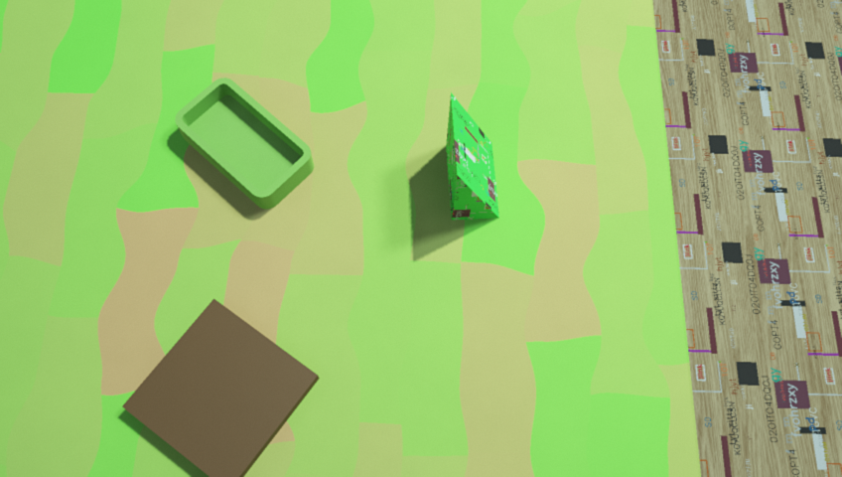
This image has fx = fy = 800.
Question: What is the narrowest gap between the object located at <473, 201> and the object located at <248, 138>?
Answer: 8.1 cm

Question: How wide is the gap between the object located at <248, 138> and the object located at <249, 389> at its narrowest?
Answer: 6.2 cm

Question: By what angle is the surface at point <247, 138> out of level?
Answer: 0 degrees

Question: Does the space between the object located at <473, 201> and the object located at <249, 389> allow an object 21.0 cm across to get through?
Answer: no

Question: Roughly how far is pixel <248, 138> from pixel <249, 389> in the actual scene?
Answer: 15.4 cm

